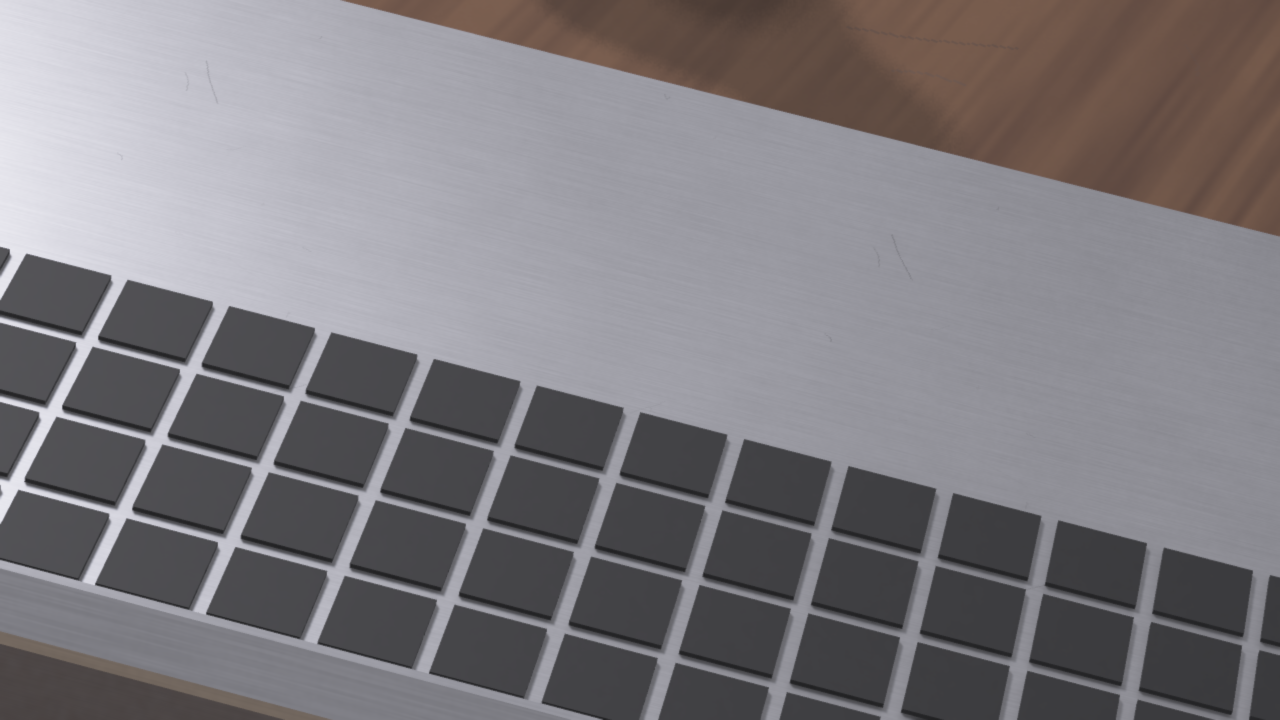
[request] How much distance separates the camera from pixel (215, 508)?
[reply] 63.1 cm
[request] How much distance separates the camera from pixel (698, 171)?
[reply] 71.7 cm
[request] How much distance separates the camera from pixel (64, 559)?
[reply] 61.7 cm
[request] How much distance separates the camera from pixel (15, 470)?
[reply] 63.2 cm
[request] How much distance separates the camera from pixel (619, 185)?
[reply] 71.0 cm
